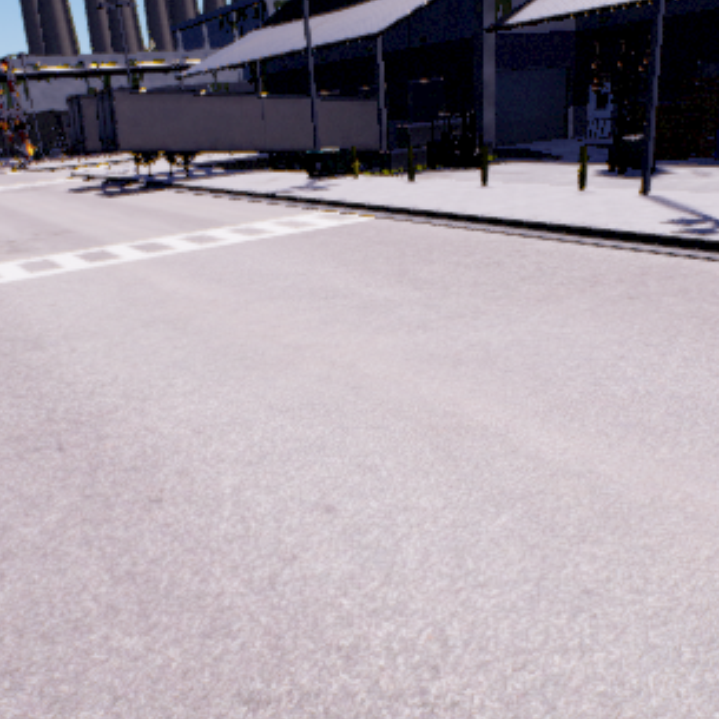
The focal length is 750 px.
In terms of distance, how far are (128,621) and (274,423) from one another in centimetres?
329

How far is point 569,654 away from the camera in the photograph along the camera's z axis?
13.8 ft

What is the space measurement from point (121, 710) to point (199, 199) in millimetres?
28705

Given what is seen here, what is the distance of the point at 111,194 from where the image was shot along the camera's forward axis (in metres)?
36.4

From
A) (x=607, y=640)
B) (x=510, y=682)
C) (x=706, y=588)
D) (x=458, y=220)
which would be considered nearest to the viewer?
(x=510, y=682)

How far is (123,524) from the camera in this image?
5.97m

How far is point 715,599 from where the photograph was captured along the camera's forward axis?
4.58m

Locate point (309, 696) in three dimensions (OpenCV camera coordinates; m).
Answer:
(-0.28, 1.87, 3.99)

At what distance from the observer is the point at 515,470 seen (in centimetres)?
642

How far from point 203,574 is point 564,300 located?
26.5ft

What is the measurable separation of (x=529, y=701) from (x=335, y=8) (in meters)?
47.5

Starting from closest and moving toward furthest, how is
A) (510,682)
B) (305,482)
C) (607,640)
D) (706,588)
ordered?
(510,682)
(607,640)
(706,588)
(305,482)

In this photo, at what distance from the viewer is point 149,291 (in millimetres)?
14624

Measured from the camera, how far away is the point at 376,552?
533 cm

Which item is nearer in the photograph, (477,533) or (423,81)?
(477,533)

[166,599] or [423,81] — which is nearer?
[166,599]

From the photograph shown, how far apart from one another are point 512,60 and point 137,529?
120 ft

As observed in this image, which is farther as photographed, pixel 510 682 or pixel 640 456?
pixel 640 456

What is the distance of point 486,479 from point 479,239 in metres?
11.7

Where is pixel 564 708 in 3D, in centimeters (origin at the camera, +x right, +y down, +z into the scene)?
(107, 183, 380)

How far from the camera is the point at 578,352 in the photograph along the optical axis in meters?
9.29

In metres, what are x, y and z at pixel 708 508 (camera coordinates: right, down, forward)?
(2.60, 1.13, 5.62)

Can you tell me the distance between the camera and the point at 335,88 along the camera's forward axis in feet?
157
